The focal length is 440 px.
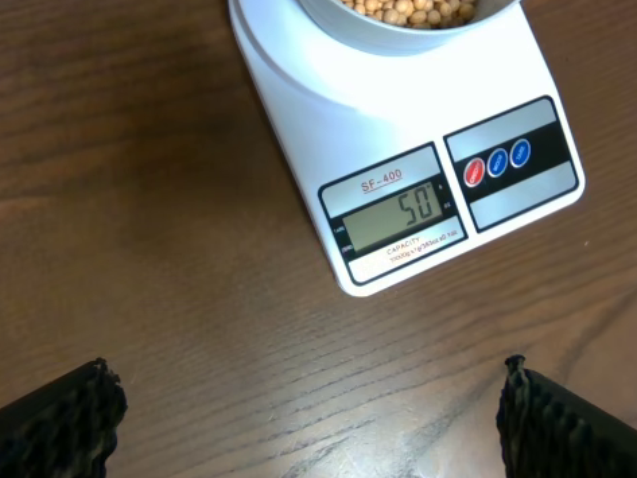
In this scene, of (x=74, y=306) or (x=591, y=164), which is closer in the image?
(x=74, y=306)

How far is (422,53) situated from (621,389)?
8.89 inches

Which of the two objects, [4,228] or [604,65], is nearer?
[4,228]

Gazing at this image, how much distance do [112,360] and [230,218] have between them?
9.5 centimetres

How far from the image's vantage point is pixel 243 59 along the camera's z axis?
24.1 centimetres

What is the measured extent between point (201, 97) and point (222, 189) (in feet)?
0.170

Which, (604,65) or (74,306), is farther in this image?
(604,65)

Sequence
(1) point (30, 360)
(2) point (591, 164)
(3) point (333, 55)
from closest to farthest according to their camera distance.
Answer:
1. (3) point (333, 55)
2. (1) point (30, 360)
3. (2) point (591, 164)

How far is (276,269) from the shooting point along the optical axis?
237 millimetres

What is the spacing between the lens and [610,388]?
0.843 feet

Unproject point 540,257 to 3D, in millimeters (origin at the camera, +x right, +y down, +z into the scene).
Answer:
(130, 11, 256)

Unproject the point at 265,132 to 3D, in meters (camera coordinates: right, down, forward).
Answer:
(-0.029, -0.059, 0.240)

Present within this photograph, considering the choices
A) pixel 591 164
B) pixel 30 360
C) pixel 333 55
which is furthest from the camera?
pixel 591 164

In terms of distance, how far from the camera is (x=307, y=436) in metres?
0.234

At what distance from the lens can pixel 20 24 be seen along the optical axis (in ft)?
0.747

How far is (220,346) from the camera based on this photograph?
0.231 m

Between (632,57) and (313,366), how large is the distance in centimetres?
27.2

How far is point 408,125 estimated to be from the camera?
0.226 metres

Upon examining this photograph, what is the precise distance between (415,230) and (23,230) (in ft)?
0.665

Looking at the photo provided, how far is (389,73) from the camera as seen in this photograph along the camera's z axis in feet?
0.675

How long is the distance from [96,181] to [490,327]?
23.1 centimetres

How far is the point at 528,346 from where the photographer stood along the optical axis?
25.2 centimetres

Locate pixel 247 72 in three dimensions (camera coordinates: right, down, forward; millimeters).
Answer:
(-40, -92, 241)
